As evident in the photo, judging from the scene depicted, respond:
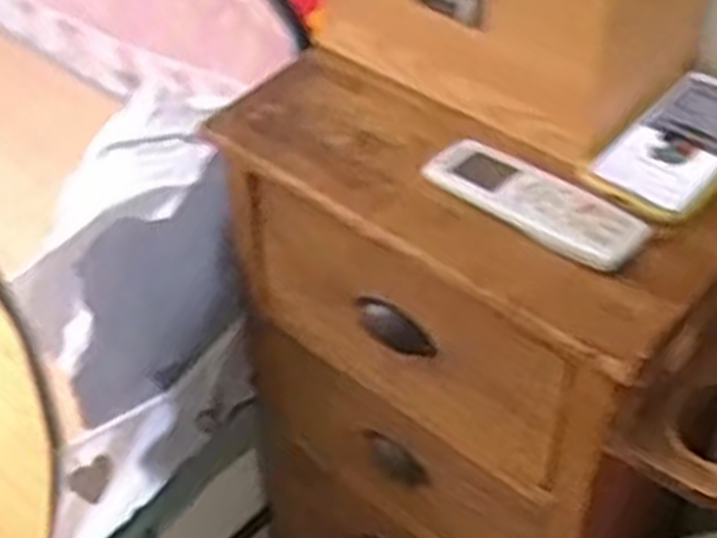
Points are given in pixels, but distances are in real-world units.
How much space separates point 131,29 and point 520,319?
2.693 feet

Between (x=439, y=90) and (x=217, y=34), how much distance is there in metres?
0.479

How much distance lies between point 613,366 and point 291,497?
0.622m

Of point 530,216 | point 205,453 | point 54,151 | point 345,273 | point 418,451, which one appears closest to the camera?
point 530,216

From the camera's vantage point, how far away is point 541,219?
2.430 feet

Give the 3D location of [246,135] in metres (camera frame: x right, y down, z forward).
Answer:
(-0.088, -0.106, 0.851)

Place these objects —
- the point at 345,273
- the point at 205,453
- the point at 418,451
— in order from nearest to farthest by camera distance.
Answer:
the point at 345,273
the point at 418,451
the point at 205,453

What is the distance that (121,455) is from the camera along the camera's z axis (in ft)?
3.215

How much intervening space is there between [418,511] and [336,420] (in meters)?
0.113

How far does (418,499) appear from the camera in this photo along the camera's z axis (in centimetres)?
100.4

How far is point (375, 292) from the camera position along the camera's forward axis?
2.787ft

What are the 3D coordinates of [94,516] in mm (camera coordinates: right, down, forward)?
(-245, 230, 993)

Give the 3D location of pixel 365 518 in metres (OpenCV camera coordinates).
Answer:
(0.007, 0.254, 1.110)

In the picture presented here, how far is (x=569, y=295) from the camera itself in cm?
72.6

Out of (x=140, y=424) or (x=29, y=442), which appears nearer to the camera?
(x=140, y=424)

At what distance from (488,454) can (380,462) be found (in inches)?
6.52

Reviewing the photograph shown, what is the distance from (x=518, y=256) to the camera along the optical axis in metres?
0.752

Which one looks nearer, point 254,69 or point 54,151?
point 254,69

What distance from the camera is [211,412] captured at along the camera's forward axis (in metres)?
1.029

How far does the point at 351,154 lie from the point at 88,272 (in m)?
0.289

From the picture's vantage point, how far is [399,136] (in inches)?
33.97

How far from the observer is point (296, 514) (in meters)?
1.239

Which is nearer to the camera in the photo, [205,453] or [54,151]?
[205,453]
